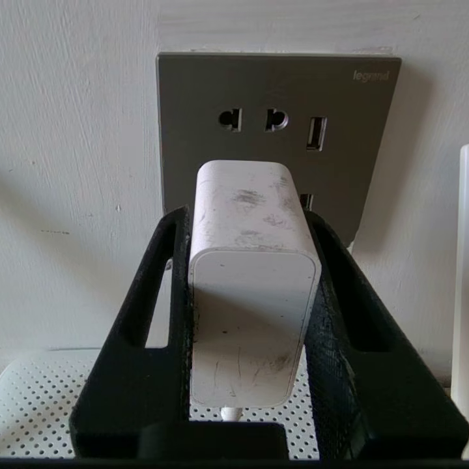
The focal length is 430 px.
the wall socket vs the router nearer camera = the wall socket
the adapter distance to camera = 9.7cm
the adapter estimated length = 7.0cm
